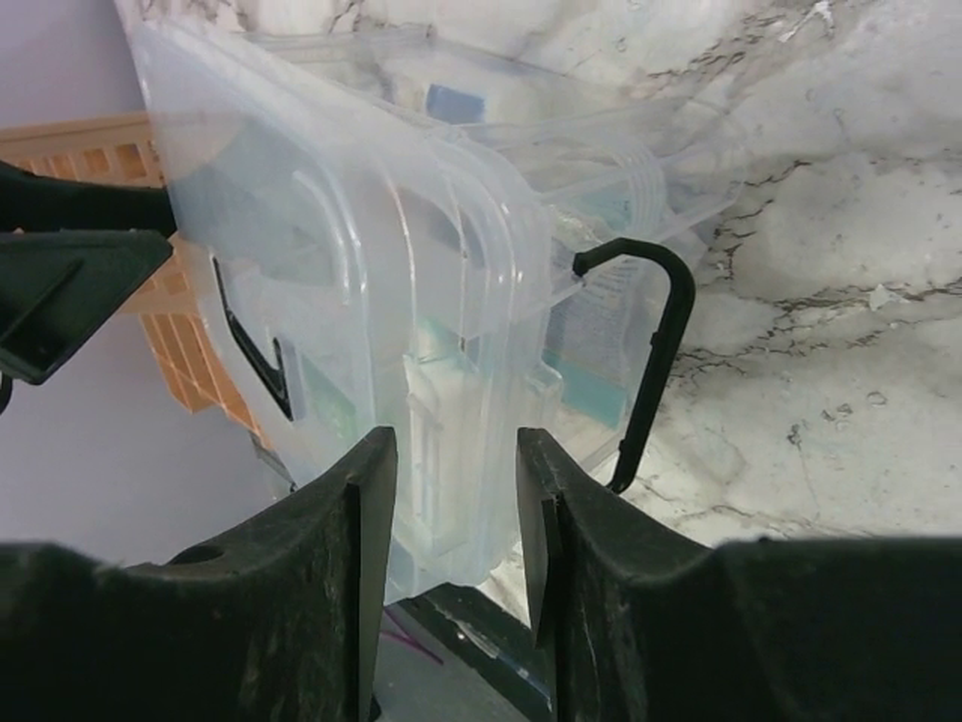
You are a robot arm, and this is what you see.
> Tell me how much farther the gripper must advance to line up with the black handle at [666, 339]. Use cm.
3.9
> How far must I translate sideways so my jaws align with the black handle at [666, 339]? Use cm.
right: 6.3
